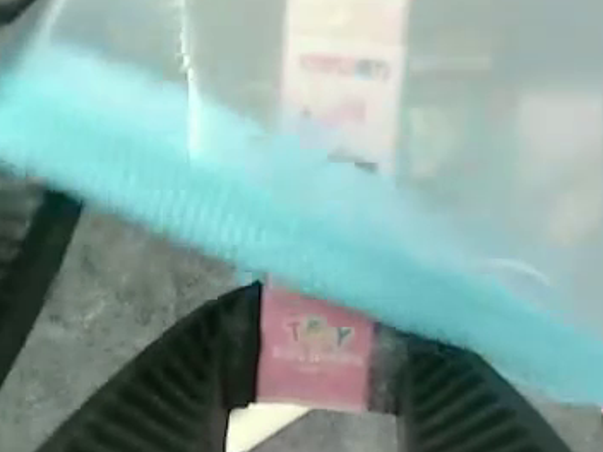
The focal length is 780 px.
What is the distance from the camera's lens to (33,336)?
241mm

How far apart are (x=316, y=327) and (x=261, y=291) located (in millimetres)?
13

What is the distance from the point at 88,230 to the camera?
0.23 meters

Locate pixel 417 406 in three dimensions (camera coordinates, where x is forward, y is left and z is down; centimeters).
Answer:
(10.8, -1.6, 2.5)

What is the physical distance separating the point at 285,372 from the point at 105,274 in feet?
0.39

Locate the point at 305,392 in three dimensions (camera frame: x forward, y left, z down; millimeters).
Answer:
(125, -1, 26)

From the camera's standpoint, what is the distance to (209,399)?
0.11 meters

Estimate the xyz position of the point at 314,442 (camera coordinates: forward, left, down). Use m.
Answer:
(0.250, -0.004, 0.068)

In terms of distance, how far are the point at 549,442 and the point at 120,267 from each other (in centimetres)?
15.7

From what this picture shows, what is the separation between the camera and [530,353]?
0.434 feet

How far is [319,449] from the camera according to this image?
25.1 centimetres

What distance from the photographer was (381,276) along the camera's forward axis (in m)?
0.13

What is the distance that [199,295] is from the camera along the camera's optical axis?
0.23m

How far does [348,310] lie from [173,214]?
0.104 feet

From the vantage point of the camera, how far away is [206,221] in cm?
12.4

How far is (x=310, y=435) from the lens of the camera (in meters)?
0.25
